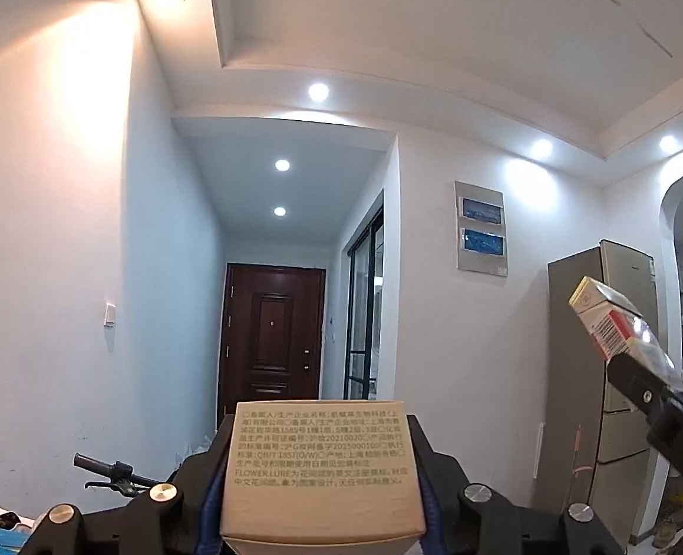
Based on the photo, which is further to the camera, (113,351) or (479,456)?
(479,456)

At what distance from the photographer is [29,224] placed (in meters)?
0.693

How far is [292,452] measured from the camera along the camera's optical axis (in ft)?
0.277

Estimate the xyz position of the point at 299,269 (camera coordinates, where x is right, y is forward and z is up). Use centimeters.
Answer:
(-50.3, 436.6, 9.9)

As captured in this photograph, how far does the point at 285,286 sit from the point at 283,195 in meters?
1.541

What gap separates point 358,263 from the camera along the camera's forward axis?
3208 millimetres

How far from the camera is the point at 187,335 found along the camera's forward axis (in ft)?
8.394

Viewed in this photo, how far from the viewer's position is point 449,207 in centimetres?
187.5

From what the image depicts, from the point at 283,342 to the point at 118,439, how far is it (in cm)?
292.5

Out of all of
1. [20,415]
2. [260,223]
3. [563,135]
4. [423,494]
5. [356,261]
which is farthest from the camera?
[260,223]

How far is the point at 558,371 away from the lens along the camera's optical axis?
1680 millimetres

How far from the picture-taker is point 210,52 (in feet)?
4.503

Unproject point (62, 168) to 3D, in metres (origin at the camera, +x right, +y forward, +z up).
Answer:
(-0.824, 0.822, 0.368)

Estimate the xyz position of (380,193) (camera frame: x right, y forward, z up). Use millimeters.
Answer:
(250, 2271, 540)

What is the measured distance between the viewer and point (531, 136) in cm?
185.0

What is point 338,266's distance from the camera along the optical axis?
378.0cm

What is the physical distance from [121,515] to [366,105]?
80.34 inches

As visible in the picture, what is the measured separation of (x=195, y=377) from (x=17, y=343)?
7.542 ft

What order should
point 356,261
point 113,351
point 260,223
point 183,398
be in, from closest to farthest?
point 113,351 → point 183,398 → point 356,261 → point 260,223

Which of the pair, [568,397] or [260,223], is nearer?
[568,397]

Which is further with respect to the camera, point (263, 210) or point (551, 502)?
point (263, 210)

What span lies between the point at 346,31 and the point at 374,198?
1.160 m

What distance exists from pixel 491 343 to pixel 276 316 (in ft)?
9.560
